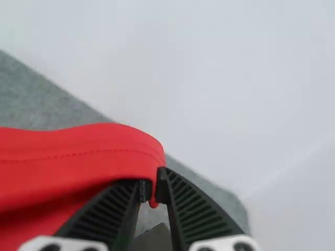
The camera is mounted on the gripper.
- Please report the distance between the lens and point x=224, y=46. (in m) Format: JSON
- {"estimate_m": 0.426}
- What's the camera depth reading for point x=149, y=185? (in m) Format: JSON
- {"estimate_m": 0.126}
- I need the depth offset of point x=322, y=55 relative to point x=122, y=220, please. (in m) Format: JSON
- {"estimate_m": 0.349}
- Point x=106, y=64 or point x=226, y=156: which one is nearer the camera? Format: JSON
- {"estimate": "point x=106, y=64"}
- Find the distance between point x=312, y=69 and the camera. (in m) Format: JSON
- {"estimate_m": 0.458}
